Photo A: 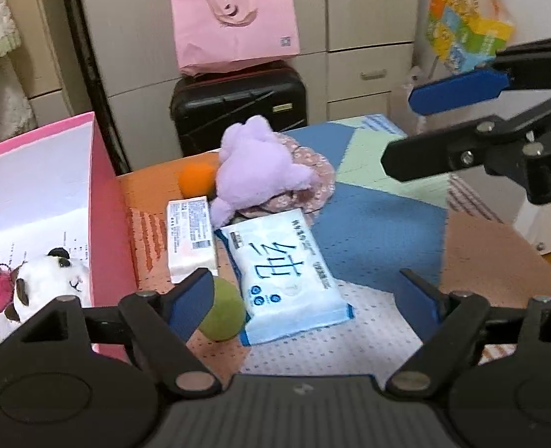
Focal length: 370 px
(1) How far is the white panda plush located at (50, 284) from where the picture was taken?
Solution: 8.7 inches
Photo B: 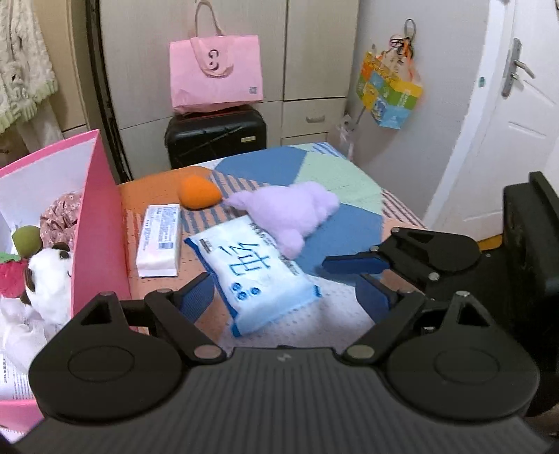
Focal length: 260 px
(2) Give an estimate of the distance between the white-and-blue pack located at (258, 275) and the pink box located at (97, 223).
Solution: 5.6 inches
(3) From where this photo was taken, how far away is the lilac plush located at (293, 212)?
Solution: 10.0 inches
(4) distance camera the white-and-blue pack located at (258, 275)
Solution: 8.6 inches
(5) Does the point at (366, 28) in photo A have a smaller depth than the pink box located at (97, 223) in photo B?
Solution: No
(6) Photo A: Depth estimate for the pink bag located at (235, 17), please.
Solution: 31.8 inches
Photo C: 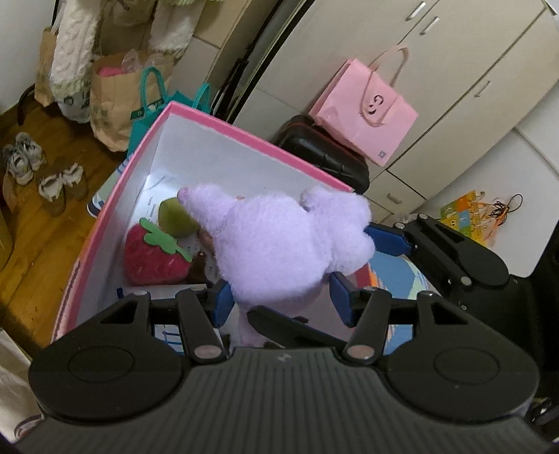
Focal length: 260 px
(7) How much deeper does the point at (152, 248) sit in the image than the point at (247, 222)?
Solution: 2.1 inches
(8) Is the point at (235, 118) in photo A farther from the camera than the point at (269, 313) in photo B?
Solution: Yes
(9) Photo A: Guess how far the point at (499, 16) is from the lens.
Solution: 26.2 inches
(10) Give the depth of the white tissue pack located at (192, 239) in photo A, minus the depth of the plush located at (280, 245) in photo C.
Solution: 6.9 inches
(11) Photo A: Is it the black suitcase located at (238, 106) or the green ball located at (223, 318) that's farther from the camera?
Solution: The black suitcase
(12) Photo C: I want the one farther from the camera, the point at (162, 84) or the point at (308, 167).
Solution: The point at (162, 84)
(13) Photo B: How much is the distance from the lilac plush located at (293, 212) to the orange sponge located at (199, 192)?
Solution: 4.5 inches
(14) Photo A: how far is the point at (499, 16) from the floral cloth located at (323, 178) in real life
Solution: 28.9 inches
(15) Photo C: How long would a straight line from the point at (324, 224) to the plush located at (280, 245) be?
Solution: 1.2 inches
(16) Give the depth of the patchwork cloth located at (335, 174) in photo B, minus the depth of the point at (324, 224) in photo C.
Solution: 9.0 inches
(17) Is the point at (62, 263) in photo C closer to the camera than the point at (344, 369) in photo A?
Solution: No
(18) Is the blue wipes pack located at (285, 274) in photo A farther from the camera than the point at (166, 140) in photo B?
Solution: No
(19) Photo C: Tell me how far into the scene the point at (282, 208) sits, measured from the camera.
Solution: 5.5 inches
